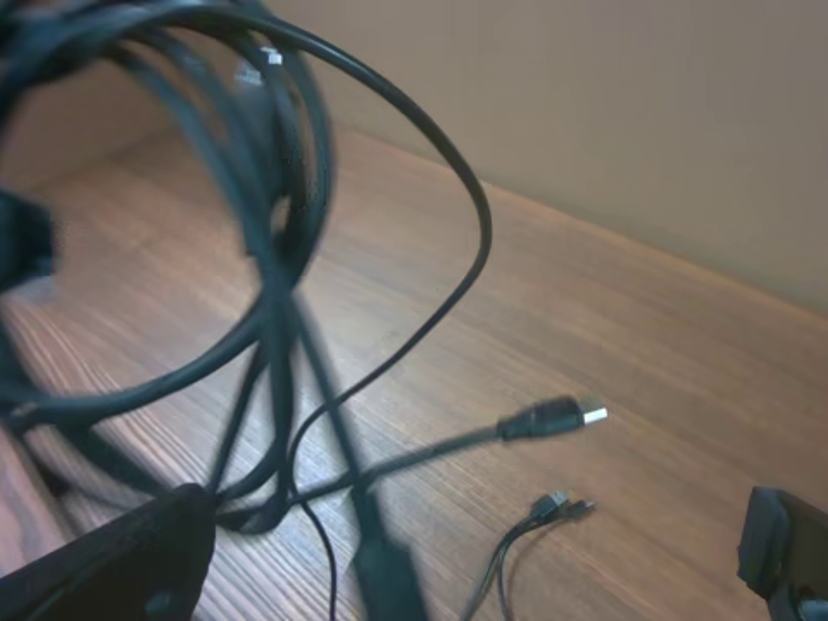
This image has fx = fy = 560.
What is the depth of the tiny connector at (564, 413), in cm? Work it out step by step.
True span: about 10.0 cm
Edge pixels: (499, 431), (601, 404)
Span in pixels = sqrt((601 - 499)^2 + (431 - 404)^2) = 106 px
Distance = focal length * true span / span in pixels = 560 * 10.0 / 106 = 52.8 cm
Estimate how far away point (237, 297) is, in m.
0.645
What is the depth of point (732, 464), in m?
0.484
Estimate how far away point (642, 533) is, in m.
0.445
